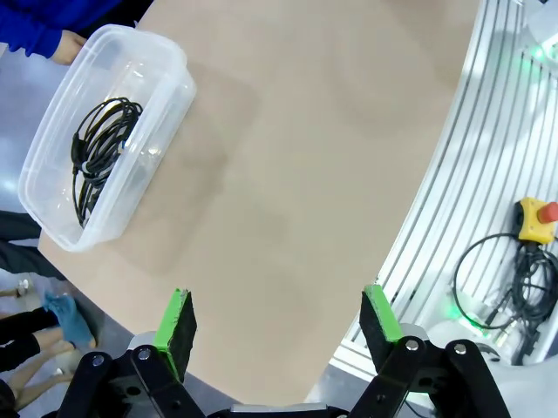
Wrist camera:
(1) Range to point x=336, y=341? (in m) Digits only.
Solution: 0.425
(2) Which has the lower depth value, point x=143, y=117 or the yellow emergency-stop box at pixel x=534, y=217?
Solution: point x=143, y=117
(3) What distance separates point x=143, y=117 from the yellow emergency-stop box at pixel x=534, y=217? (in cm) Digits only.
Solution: 67.2
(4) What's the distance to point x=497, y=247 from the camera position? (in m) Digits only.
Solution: 0.519
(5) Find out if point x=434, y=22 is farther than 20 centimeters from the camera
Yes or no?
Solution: yes
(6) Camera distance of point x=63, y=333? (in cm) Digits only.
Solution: 133.7
